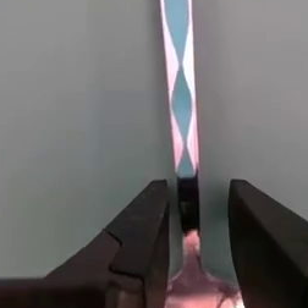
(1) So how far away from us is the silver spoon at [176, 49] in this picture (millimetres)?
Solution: 109 mm
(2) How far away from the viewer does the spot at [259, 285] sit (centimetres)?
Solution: 9 cm
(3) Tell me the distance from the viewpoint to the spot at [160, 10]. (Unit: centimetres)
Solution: 11 cm
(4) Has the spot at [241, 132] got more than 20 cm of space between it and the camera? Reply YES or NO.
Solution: NO
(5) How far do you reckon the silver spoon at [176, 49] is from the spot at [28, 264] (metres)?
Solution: 0.08 m
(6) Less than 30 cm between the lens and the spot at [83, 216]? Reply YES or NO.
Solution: YES
